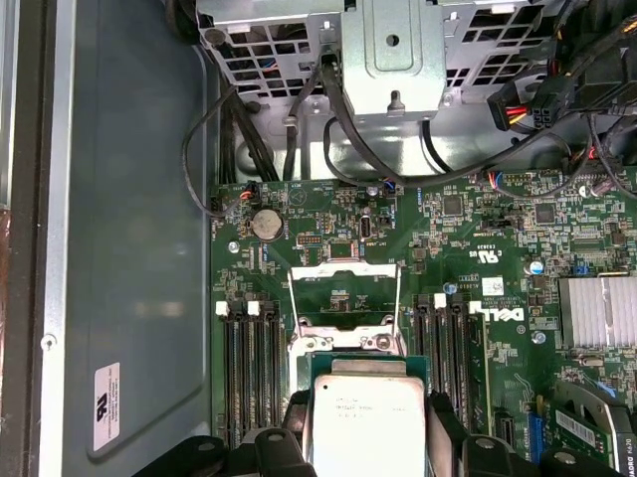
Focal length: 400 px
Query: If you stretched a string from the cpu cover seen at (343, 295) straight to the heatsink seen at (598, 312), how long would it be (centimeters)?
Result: about 15.5 cm
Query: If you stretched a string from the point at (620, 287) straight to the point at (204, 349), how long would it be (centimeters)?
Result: about 26.2 cm
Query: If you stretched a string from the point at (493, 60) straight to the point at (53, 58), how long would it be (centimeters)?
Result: about 22.8 cm
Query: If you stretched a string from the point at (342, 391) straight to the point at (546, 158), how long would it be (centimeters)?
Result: about 22.2 cm
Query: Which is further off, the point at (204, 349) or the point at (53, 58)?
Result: the point at (204, 349)
